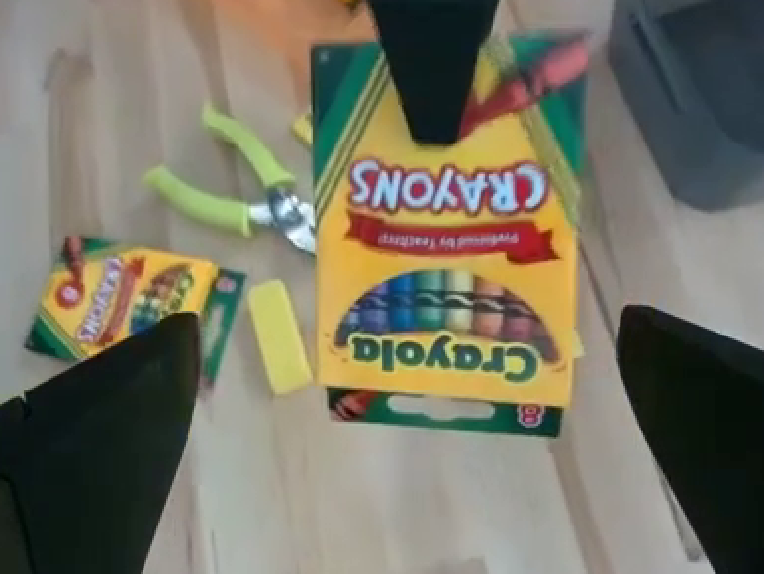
left or right to line up w/ the yellow-green crayon box seen at (448, 220)?
right
Question for the scene: gripper goes 11cm ahead in its facing direction — is the yellow-green crayon box seen at (448, 220) still beyond it?
No
